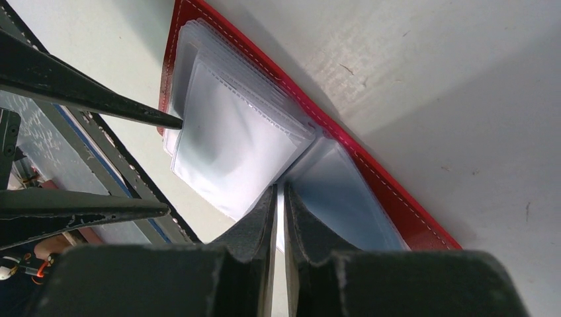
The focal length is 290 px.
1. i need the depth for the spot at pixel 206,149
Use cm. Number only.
15.0
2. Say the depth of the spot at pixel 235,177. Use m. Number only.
0.149
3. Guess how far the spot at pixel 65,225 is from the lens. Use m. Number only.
0.114
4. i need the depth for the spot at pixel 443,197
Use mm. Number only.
105
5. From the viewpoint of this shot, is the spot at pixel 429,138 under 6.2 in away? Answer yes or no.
yes
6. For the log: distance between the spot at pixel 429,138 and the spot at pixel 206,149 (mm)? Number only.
105
